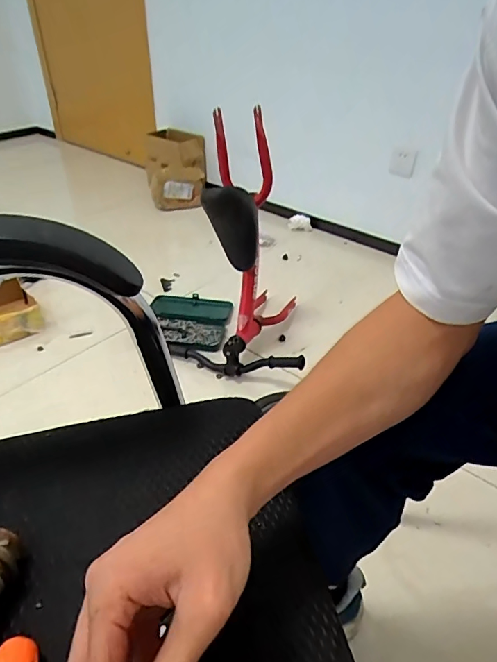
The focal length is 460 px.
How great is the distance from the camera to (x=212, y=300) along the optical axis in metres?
1.439

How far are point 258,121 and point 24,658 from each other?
99.2 centimetres

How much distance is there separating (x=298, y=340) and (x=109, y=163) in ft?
4.560

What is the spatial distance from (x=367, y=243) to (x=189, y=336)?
837 mm

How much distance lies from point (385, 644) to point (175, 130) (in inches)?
74.26

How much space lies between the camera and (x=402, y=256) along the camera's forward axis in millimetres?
370

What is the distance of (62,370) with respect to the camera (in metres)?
1.186

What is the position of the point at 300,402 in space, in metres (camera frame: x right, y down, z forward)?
(0.035, 0.049, 0.311)

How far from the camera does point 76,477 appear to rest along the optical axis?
39.3 centimetres

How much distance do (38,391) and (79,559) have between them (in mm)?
892

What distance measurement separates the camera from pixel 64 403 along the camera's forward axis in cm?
115.4

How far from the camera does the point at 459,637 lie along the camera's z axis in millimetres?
736

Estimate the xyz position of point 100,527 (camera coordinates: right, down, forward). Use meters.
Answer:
(-0.117, 0.156, 0.361)

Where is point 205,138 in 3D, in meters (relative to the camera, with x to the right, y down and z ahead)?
(-0.186, -0.839, 1.985)

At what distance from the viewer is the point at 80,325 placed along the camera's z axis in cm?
126.6

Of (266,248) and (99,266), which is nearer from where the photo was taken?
(99,266)

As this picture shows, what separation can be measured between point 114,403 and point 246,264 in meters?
0.496

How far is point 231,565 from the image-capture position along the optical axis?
236 mm

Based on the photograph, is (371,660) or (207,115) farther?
(207,115)

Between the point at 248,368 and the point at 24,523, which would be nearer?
the point at 24,523

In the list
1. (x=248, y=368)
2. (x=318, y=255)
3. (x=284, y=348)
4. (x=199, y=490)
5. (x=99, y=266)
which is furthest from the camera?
(x=318, y=255)

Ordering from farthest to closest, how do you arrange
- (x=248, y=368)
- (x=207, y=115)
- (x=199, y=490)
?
(x=207, y=115) > (x=248, y=368) > (x=199, y=490)

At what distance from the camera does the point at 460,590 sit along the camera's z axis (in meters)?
0.775
